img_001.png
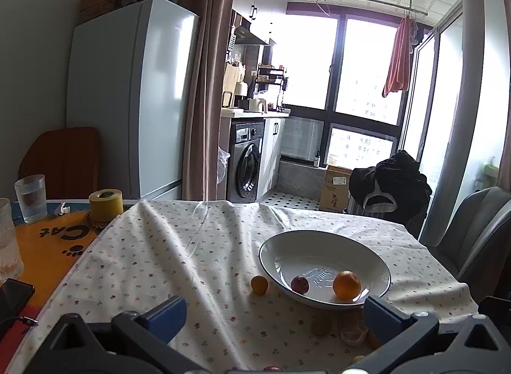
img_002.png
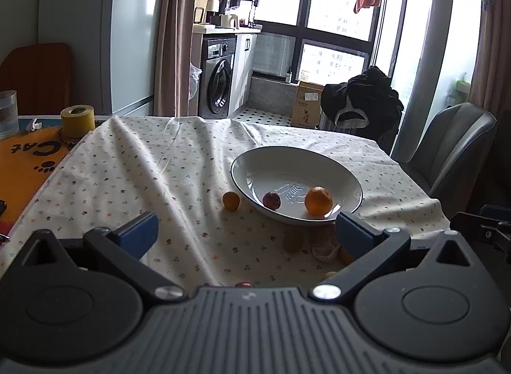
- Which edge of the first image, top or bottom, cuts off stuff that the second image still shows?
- bottom
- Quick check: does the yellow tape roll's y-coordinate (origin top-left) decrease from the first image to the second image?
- yes
